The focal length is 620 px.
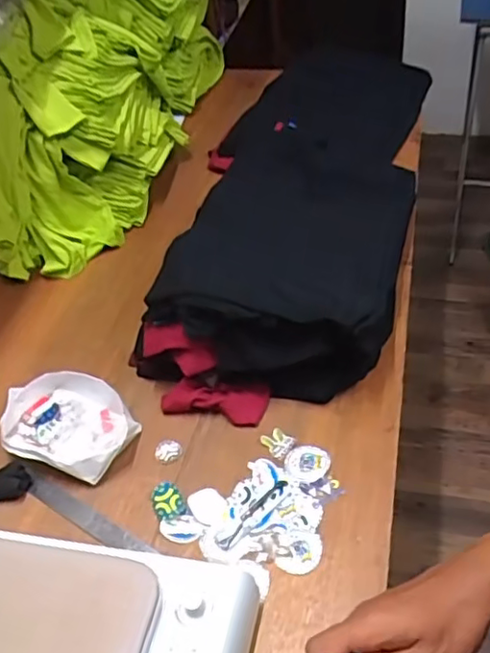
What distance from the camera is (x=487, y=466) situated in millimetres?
1697

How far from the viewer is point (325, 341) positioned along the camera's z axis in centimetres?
85.1

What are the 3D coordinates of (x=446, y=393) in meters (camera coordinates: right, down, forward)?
(0.635, 0.214, 1.907)

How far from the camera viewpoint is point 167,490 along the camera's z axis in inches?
33.30

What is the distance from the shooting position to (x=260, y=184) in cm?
118.9

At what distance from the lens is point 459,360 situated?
6.513ft

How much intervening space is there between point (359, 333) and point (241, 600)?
0.378 metres

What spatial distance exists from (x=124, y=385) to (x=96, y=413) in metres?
0.074

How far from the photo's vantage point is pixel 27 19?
3.858 ft

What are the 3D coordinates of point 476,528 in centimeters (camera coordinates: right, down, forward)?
(60.6, 53.2, 155.4)

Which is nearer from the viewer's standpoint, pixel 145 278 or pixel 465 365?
pixel 145 278

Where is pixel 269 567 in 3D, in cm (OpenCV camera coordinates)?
(3.2, 30.6, 76.6)

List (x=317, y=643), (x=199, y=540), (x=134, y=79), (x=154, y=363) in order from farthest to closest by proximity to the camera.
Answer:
(x=134, y=79), (x=154, y=363), (x=199, y=540), (x=317, y=643)

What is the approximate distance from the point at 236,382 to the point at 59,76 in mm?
635

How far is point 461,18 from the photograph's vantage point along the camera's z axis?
191.2 cm

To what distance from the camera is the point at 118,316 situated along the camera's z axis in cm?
116.0

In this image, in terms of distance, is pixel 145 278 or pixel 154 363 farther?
pixel 145 278

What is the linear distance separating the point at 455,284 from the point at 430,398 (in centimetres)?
48.2

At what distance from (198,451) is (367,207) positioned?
0.552 metres

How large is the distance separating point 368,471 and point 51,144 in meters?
0.769

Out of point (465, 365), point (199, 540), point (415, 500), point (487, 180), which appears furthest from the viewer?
point (487, 180)

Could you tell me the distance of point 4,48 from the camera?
3.709 feet

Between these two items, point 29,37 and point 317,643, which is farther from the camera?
point 29,37
